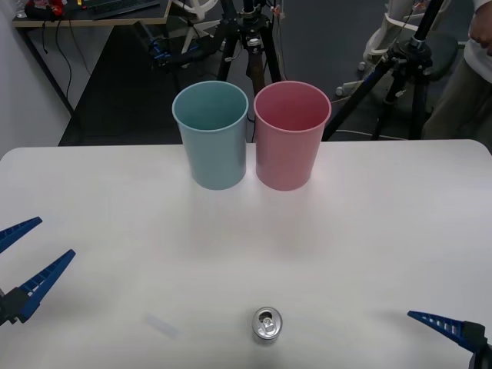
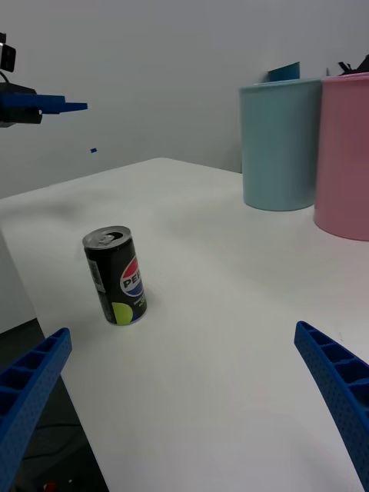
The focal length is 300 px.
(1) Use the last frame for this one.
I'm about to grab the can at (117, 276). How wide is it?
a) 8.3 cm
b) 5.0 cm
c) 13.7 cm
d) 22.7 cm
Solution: b)
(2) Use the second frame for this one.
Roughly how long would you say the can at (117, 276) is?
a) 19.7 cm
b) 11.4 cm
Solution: b)
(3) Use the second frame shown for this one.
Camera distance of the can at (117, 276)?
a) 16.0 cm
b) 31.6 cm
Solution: b)
